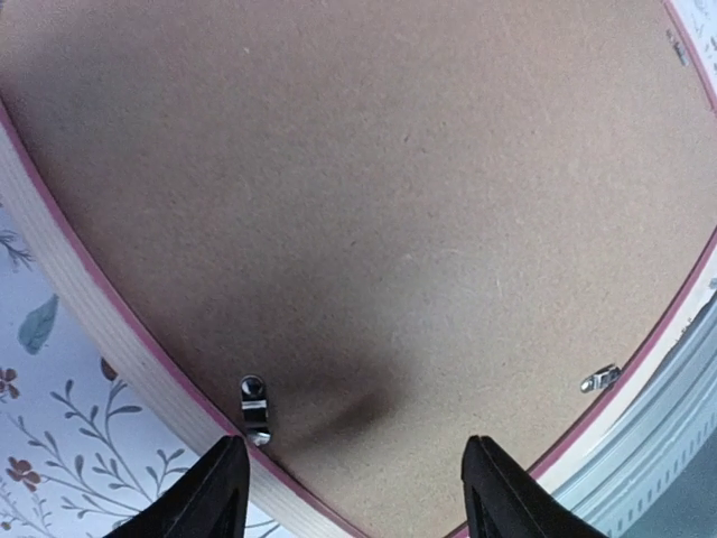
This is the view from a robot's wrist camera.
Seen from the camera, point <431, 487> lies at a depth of 0.131 m.
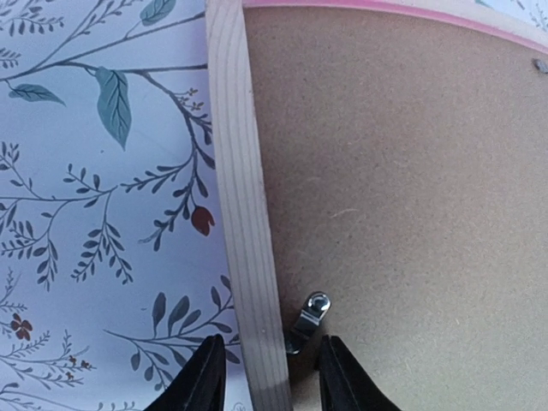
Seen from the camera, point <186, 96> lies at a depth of 0.107 m.
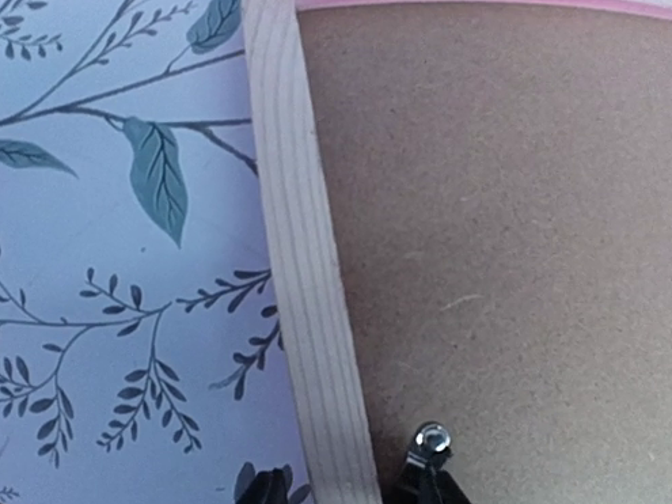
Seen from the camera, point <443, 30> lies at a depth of 0.123 m.
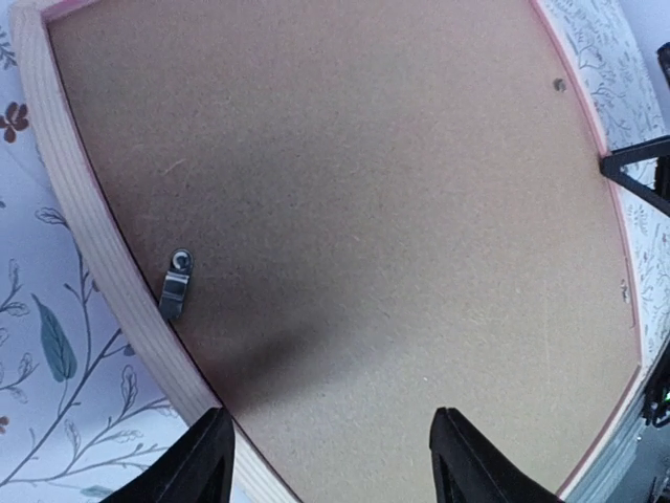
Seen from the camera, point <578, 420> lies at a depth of 0.207 m.
